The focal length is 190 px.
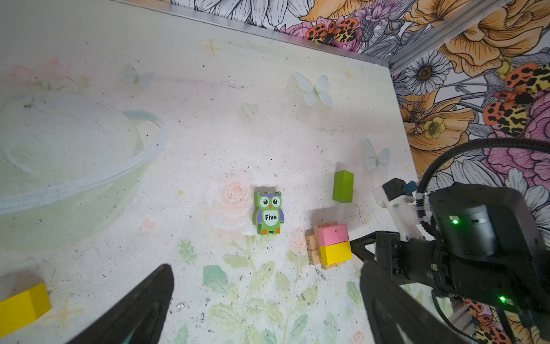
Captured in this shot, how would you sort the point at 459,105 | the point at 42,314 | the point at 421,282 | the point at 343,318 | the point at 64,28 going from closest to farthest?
the point at 42,314 < the point at 421,282 < the point at 64,28 < the point at 343,318 < the point at 459,105

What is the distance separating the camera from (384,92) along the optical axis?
0.602 metres

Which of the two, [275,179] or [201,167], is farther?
[275,179]

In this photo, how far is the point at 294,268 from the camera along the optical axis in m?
0.360

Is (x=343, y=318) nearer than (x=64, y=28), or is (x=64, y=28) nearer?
(x=64, y=28)

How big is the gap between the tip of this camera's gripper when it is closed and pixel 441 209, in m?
0.227

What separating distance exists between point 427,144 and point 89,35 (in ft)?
2.838

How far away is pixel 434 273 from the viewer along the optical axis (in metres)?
0.246

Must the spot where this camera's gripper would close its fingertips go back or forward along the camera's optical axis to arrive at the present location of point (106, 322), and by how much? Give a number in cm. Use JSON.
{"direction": "back", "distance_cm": 3.3}

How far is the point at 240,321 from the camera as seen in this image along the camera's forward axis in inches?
11.95

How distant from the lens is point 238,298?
309 millimetres

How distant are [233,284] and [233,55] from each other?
1.311 ft

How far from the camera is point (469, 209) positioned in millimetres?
194

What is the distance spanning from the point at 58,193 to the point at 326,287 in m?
0.447

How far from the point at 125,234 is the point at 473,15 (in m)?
0.892

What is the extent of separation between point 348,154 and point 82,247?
0.510 metres

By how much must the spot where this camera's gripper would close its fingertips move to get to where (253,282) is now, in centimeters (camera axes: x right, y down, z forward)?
(-2.4, 13.2, 23.0)

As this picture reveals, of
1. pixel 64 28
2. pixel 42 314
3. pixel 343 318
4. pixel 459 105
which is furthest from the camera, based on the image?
pixel 459 105

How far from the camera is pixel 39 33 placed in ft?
0.893

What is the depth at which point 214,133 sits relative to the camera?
13.69 inches

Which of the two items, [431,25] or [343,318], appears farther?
[431,25]

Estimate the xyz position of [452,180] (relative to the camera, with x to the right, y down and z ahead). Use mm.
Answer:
(549, 42, 576)

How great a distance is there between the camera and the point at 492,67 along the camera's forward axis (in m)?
0.492

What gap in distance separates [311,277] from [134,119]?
40.0 cm

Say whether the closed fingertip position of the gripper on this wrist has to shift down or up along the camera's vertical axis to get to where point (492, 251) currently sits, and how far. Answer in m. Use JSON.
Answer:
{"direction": "down", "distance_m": 0.029}

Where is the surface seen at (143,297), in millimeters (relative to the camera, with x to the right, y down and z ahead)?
(-47, 47, 73)

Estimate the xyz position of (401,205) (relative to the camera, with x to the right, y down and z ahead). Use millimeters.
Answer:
(215, 60, 313)
